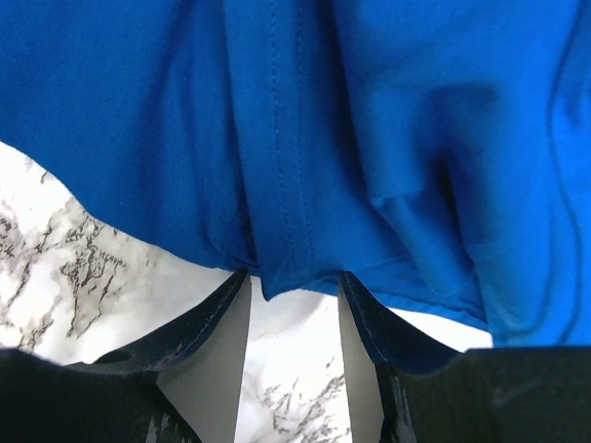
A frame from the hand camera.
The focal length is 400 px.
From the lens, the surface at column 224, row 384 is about 10.3 centimetres away.
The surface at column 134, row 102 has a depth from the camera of 10.9 centimetres.
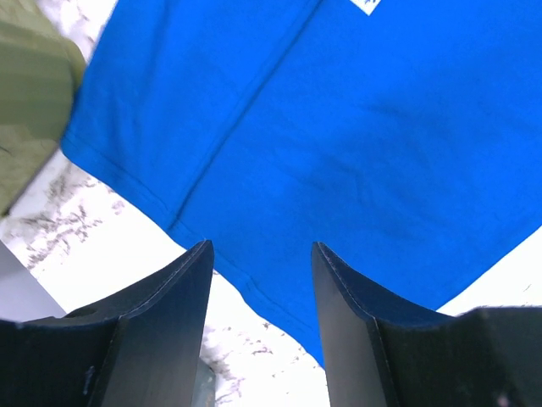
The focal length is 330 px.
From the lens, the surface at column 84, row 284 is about 33.1 centimetres away.
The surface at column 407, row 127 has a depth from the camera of 22.6 centimetres.
